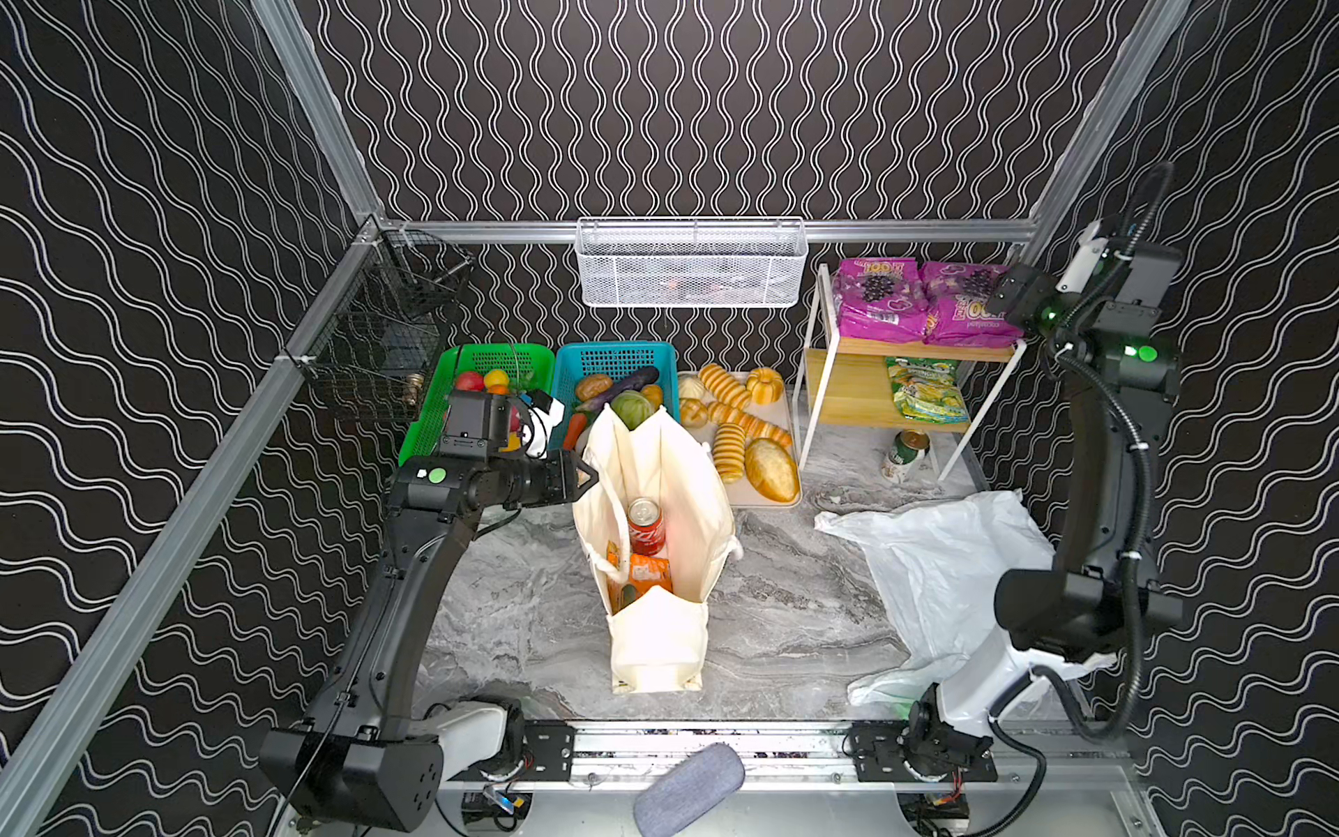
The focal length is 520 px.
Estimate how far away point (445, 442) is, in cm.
54.0
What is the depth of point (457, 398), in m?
0.54
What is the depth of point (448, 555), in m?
0.47
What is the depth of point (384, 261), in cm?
93.3
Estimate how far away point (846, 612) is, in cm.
89.8
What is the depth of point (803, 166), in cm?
89.2
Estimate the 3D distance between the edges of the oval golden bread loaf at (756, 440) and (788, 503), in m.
0.14
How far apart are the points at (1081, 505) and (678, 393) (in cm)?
79.3
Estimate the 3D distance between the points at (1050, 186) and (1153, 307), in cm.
52.6
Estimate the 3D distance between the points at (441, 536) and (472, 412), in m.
0.14
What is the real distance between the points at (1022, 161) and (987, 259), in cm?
18.3
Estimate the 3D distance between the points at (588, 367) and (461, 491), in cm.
75.2
